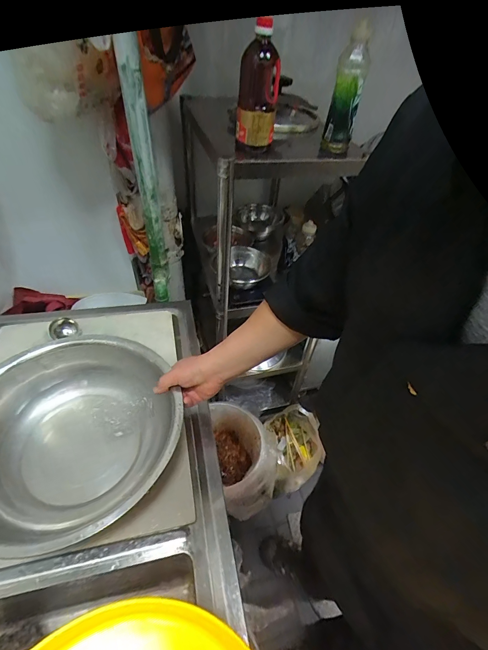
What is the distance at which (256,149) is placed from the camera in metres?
0.686

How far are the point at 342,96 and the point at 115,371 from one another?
75.7cm

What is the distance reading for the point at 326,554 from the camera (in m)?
0.475

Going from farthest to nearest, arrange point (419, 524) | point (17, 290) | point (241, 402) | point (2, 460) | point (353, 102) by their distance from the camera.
1. point (241, 402)
2. point (17, 290)
3. point (353, 102)
4. point (2, 460)
5. point (419, 524)

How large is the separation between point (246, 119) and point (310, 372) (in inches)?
46.37

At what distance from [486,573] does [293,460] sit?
123.7 cm

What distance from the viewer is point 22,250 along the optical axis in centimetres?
115.5

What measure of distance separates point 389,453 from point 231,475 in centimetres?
107.8

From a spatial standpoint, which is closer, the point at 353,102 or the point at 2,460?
the point at 2,460

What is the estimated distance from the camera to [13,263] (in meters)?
1.153

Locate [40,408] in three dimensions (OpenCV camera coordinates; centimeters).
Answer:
(-39.8, 16.2, 62.9)

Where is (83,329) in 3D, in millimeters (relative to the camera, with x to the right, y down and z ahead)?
(-406, 12, 814)

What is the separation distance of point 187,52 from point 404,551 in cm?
98.8

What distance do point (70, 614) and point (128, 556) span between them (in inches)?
10.76

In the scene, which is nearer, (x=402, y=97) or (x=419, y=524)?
(x=419, y=524)

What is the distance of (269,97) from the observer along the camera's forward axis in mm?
663

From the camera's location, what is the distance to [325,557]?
48.5cm

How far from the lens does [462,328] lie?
20.7cm

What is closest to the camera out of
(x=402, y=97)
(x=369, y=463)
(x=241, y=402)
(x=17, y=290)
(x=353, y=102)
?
(x=369, y=463)

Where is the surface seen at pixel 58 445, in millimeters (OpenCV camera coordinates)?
(-348, 225, 604)

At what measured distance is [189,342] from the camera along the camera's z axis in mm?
818

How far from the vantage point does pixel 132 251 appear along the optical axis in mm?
1132

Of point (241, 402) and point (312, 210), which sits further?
point (241, 402)
